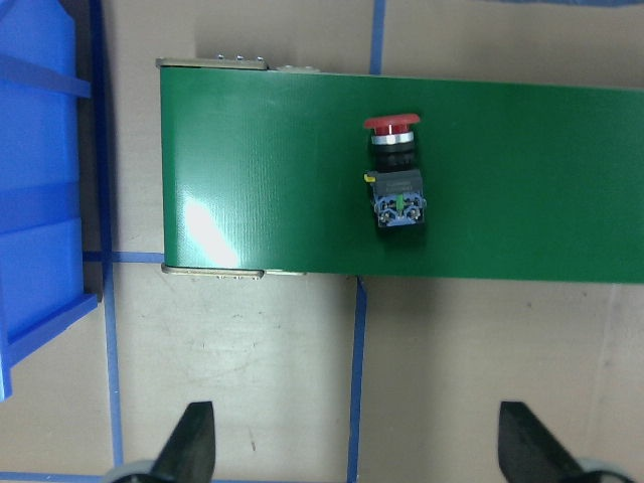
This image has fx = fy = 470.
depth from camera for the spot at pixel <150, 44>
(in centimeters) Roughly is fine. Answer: 40 cm
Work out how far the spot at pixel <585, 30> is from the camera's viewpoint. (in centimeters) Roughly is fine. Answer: 40 cm
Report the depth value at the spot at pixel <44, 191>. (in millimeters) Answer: 364 mm
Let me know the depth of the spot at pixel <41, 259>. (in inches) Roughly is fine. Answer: 14 in
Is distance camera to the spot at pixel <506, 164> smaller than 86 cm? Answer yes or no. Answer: yes
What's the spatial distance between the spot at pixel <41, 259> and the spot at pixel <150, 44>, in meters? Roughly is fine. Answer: 0.20 m
